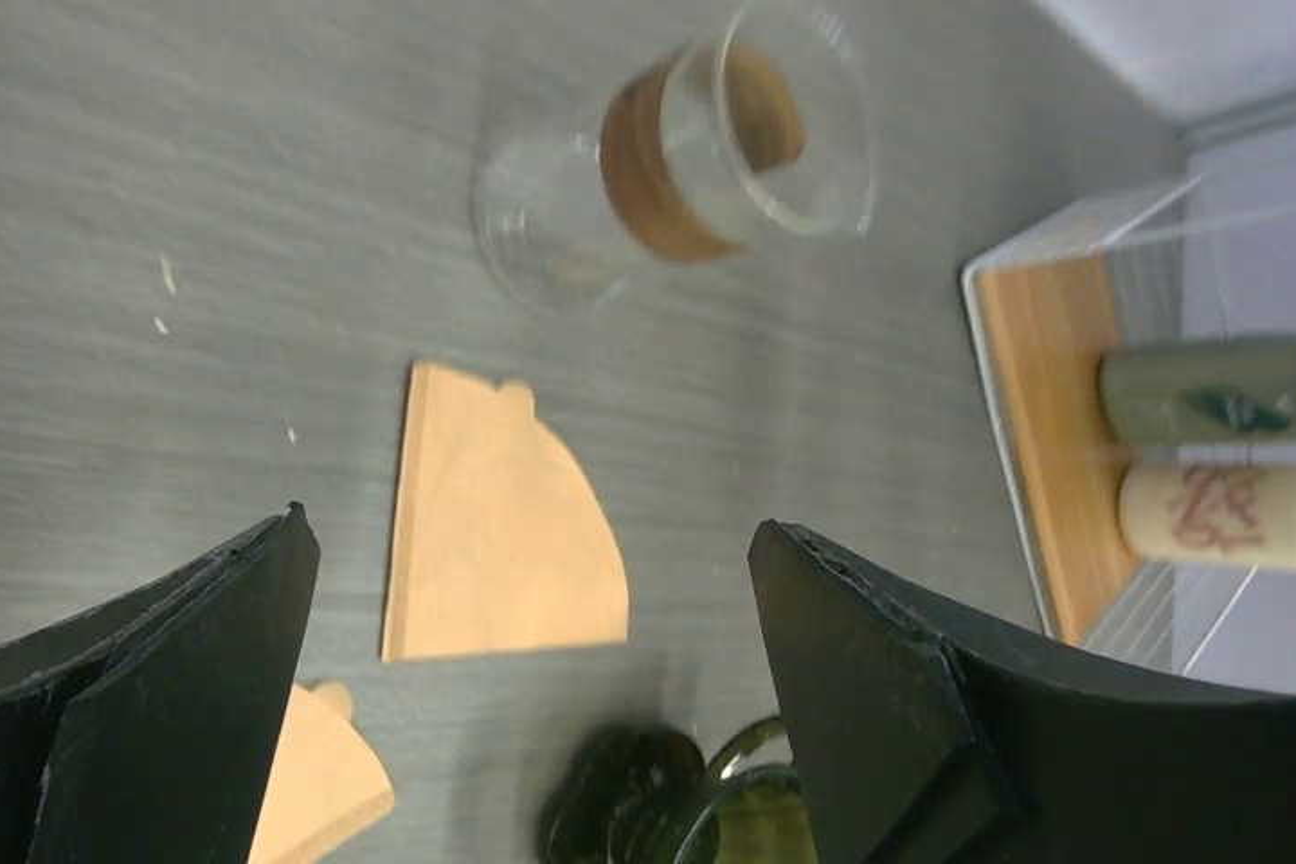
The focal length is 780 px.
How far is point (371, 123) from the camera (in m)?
0.298
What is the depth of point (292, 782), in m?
0.274
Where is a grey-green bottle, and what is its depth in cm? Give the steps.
Pixel: (1206, 391)
Edges: (1206, 340), (1209, 441)
Size in pixels = √((1209 − 1206)² + (441 − 340)²) = 101 px
Actual size ≈ 7.4 cm
Depth = focal length × actual size ÷ size in pixels = 780 × 7.4 ÷ 101 = 57.1 cm
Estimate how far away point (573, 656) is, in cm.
34.4
